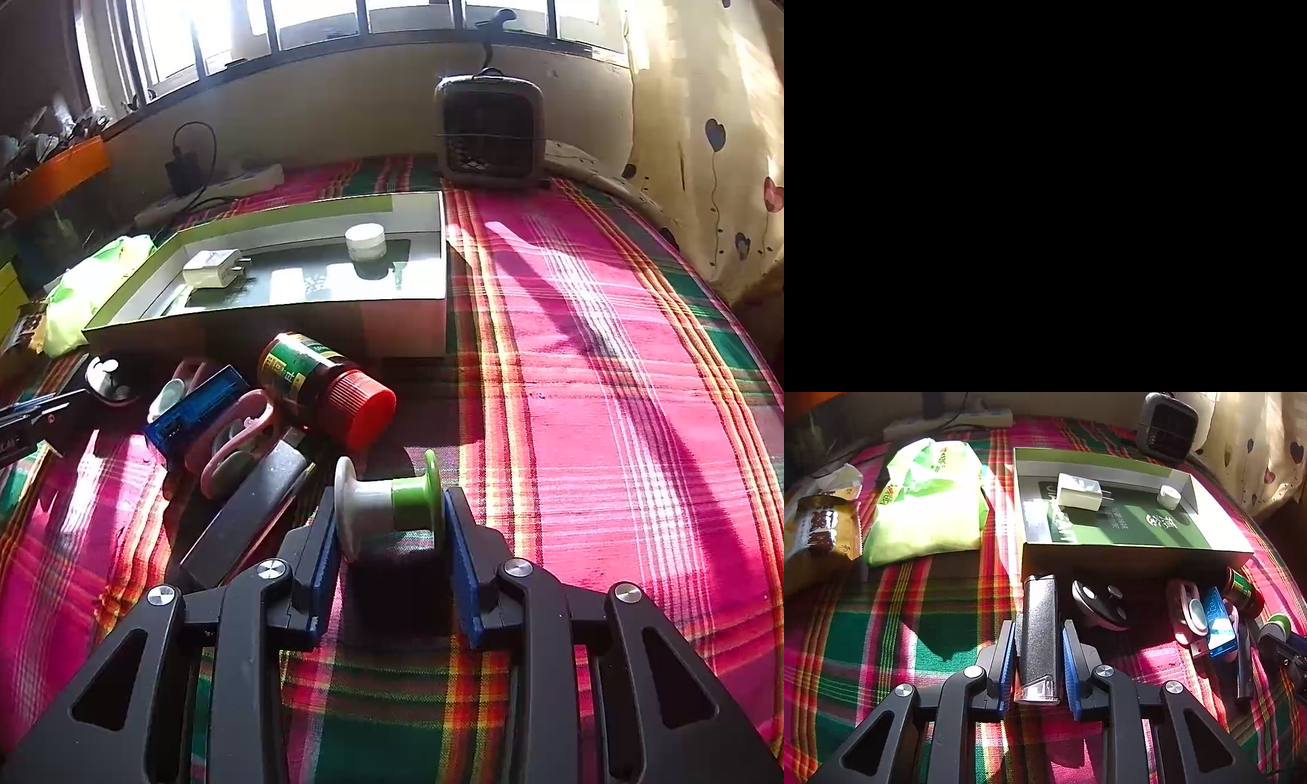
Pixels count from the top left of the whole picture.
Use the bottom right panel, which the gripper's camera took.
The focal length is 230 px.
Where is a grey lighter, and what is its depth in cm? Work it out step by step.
Pixel: (1039, 632)
Edge pixels: (1021, 639), (1059, 640)
Size in the image = sqrt((1059 - 1021)^2 + (640 - 639)^2) = 38 px
True size: about 1.8 cm
Depth = focal length * true size / size in the image = 230 * 1.8 / 38 = 10.9 cm
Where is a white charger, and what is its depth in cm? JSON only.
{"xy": [1079, 491], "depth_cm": 19.6}
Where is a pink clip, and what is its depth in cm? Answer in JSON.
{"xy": [1183, 613], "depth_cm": 12.9}
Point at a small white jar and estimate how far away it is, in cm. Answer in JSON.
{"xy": [1168, 497], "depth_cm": 22.7}
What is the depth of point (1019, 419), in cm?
41.8
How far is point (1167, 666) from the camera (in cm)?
12.1
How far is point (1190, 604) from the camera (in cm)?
12.7
